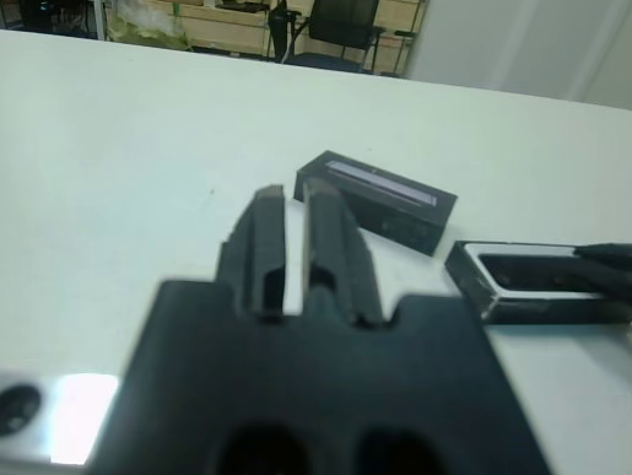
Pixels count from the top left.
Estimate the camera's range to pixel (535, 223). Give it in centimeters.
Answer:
Pixel (535, 223) sits about 32.5 centimeters away.
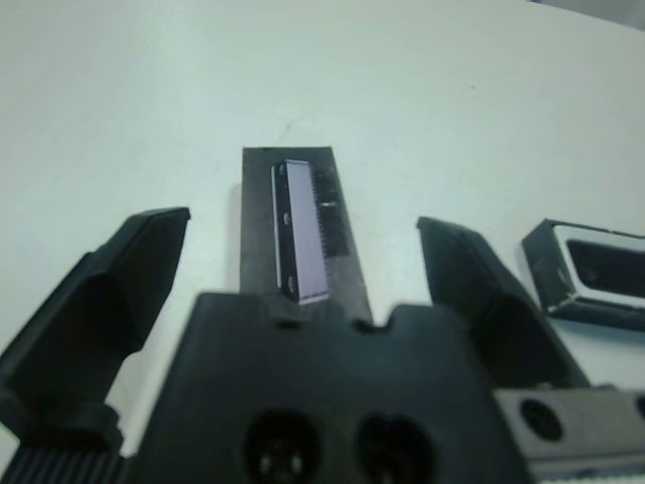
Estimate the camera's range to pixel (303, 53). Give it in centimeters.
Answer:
Pixel (303, 53) sits about 30.2 centimeters away.
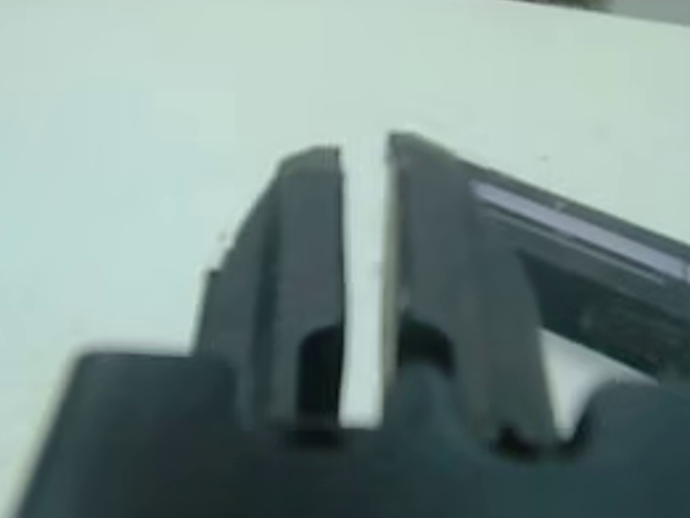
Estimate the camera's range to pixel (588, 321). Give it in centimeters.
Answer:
Pixel (588, 321) sits about 26.1 centimeters away.
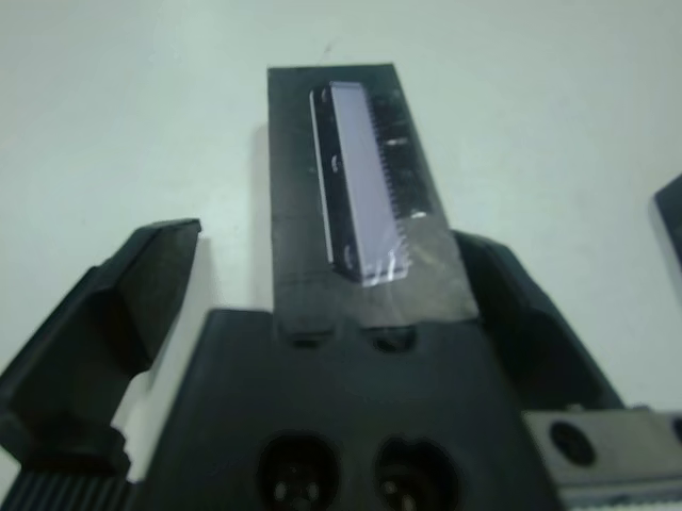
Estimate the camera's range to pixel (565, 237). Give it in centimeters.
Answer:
Pixel (565, 237) sits about 12.6 centimeters away.
